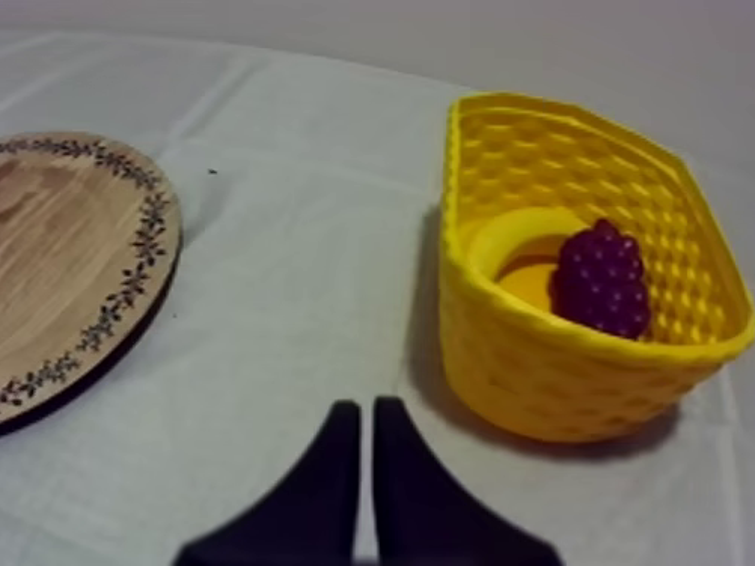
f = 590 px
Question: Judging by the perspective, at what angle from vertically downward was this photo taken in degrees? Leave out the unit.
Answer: 45

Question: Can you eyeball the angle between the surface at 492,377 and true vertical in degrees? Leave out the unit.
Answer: 7

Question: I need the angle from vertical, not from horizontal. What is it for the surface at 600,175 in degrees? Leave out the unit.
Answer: 12

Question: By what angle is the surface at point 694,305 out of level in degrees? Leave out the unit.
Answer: 76

